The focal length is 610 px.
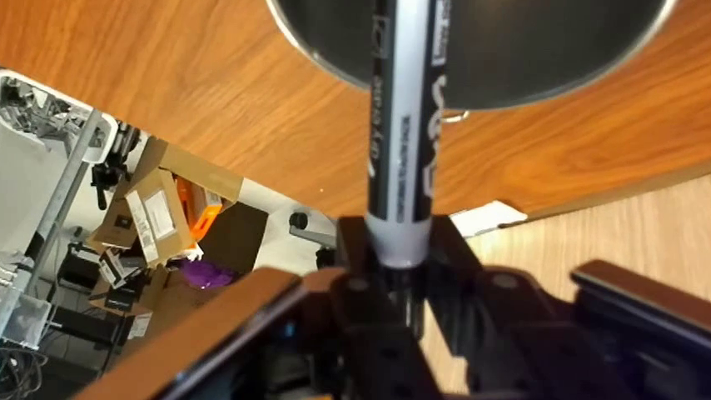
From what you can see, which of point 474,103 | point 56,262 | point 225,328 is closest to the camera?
point 225,328

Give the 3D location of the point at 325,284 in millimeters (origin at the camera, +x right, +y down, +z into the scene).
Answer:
(-7, 18, 132)

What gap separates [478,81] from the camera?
0.187m

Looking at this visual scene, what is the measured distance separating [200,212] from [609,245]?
1349mm

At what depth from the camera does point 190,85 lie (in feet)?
1.096

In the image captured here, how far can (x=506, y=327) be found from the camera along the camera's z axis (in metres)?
0.111

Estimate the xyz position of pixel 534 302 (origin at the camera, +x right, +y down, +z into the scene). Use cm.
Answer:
(3.4, 2.0, 12.1)

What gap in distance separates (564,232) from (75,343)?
323.4cm

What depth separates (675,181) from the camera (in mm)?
323

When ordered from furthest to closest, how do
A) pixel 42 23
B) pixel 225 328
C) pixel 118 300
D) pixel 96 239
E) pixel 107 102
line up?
pixel 118 300
pixel 96 239
pixel 107 102
pixel 42 23
pixel 225 328

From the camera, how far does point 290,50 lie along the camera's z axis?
0.288 metres

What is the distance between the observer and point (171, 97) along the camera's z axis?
13.74 inches

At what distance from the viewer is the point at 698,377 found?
0.113m

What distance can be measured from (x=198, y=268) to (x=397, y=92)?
222.2 cm

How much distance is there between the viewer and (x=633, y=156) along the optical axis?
12.30 inches

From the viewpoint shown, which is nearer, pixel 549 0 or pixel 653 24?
pixel 653 24

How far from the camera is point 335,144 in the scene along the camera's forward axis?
0.361 m

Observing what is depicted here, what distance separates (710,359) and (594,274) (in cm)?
2.6

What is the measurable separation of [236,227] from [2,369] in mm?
1068

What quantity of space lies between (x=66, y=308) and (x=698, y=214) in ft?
10.450

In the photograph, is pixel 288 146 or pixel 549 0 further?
pixel 288 146

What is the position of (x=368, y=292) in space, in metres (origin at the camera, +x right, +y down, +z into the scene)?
(0.002, 0.019, 0.124)
